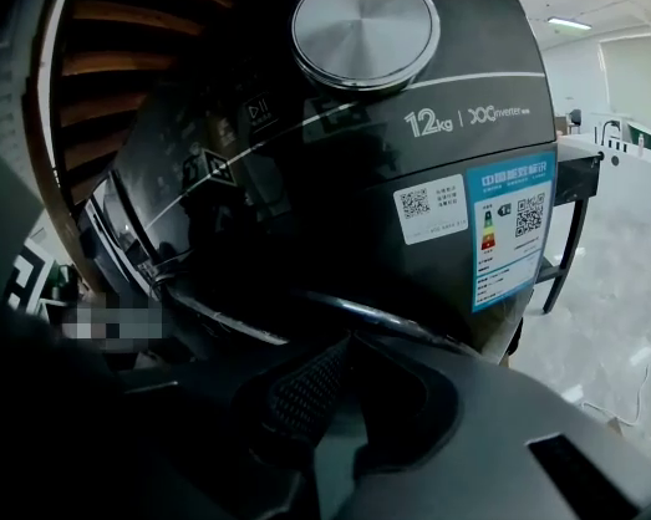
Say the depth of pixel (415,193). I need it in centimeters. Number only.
8.7
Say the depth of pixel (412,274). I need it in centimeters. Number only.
11.5
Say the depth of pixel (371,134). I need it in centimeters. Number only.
7.6
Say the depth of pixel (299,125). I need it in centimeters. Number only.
8.1
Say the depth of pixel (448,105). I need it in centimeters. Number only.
5.9
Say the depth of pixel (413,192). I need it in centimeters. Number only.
8.7
